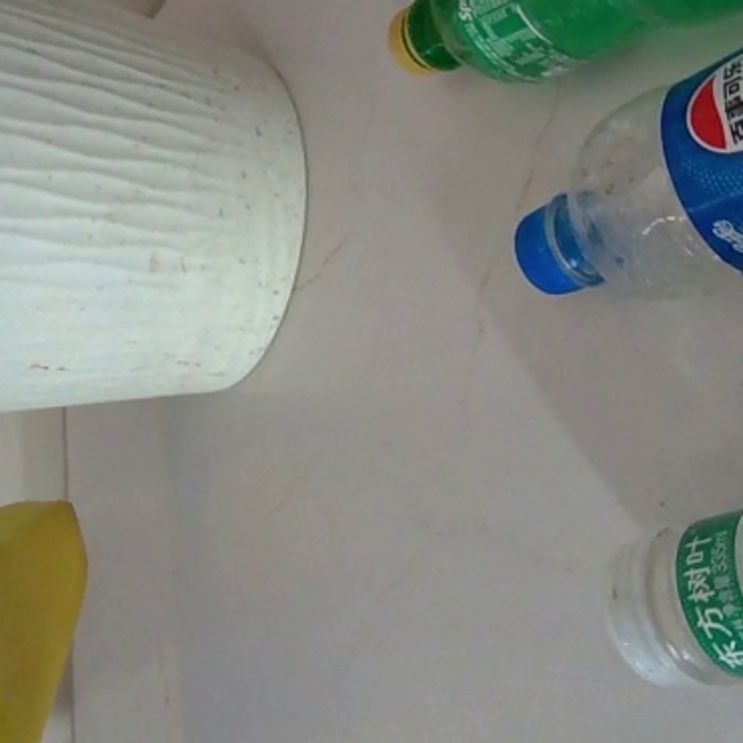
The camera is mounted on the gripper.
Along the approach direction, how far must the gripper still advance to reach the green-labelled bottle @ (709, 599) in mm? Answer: Depth-wise, along the approach, the green-labelled bottle @ (709, 599) lies in front of the fingers by 64mm.
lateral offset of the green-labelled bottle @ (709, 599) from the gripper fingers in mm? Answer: Centering the tool tip on the green-labelled bottle @ (709, 599) calls for a sideways translation of 71mm right.
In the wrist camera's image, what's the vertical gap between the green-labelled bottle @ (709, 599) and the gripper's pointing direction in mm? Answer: From the hand camera's perspective, the green-labelled bottle @ (709, 599) is offset from the gripper centerline by 85mm down.
